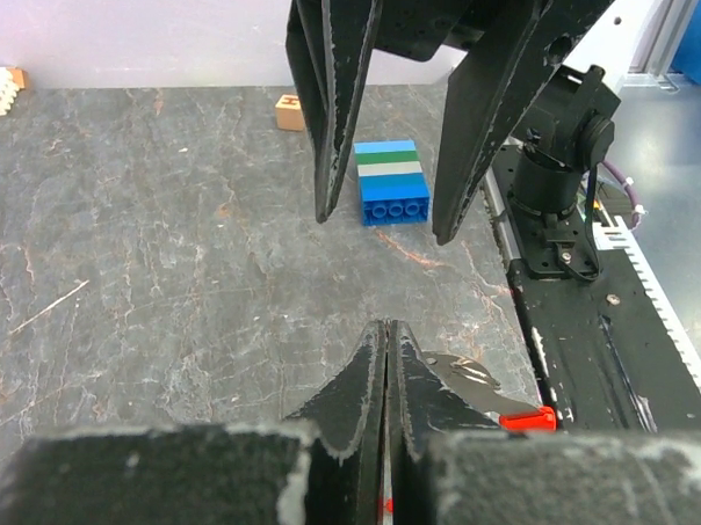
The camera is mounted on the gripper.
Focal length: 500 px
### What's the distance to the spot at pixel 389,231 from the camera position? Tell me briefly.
Around 19.2 inches.

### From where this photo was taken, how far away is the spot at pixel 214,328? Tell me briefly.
That's 16.3 inches.

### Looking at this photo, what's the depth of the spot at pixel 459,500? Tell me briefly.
1.2 inches.

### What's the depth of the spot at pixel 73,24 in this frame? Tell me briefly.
The camera is 26.7 inches from the spot at pixel 73,24.

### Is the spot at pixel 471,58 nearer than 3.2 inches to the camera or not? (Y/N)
N

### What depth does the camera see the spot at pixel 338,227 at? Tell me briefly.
The spot at pixel 338,227 sits about 19.4 inches away.

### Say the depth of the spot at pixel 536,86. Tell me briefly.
It's 6.4 inches away.

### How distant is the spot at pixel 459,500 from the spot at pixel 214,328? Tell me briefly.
15.9 inches or so.

